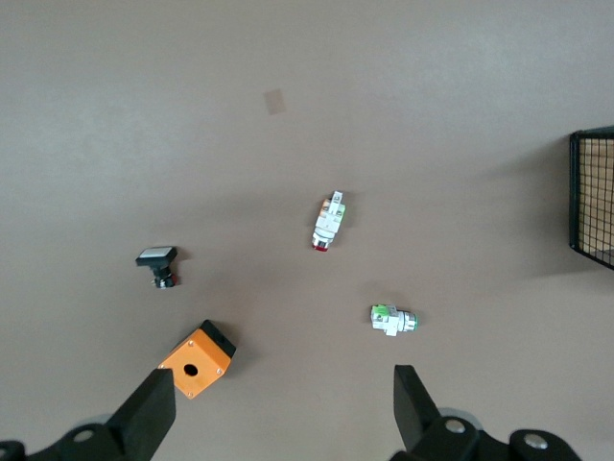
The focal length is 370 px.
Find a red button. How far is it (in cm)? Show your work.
Location: (328, 221)
Endpoints: (319, 249), (338, 191)
Span in the image = sqrt((338 - 319)^2 + (249 - 191)^2) = 61 px
True span: about 8.2 cm
Distance from the camera = focal length * true span / span in the image = 370 * 8.2 / 61 = 49.7 cm
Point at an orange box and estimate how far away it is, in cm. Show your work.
Location: (198, 360)
Endpoints: (182, 342), (217, 379)
Span in the image = sqrt((217 - 182)^2 + (379 - 342)^2) = 51 px
True span: about 7.4 cm
Distance from the camera = focal length * true span / span in the image = 370 * 7.4 / 51 = 53.7 cm
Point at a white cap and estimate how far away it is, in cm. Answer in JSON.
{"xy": [158, 264], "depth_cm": 53.4}
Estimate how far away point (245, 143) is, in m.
0.508
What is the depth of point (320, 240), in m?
0.505
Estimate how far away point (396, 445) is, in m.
0.622
